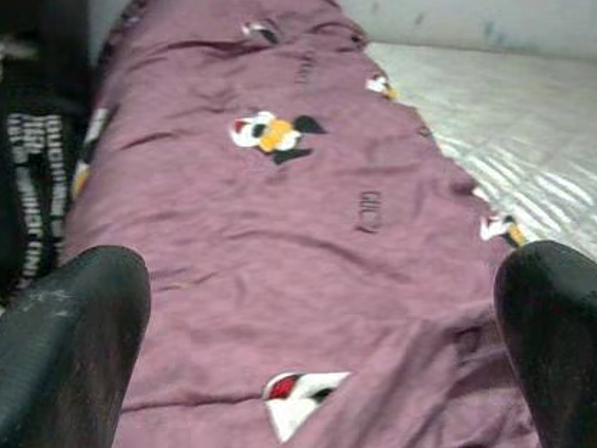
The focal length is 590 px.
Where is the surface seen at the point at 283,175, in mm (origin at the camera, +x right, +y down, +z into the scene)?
(-18, -55, 675)

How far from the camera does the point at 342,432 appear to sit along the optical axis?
0.302 m

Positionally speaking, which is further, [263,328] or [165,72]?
[165,72]

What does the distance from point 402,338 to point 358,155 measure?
0.428m

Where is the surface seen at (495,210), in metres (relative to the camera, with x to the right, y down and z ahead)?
(0.224, -0.015, 0.664)

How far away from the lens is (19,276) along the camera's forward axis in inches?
39.87

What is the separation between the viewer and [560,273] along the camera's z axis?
0.279 ft

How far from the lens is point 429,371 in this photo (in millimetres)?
345

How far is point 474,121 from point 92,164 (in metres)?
0.619

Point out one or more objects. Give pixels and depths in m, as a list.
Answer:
- black bag [17, 196]: 1.006 m

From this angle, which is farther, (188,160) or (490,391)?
(188,160)

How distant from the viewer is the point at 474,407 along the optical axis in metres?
0.379

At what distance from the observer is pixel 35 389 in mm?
60

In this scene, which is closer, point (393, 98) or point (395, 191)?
point (395, 191)

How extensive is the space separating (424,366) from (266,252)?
218 millimetres

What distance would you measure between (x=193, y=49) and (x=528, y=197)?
1.963ft

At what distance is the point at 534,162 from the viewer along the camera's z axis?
0.853m

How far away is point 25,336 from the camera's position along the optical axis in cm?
6.6
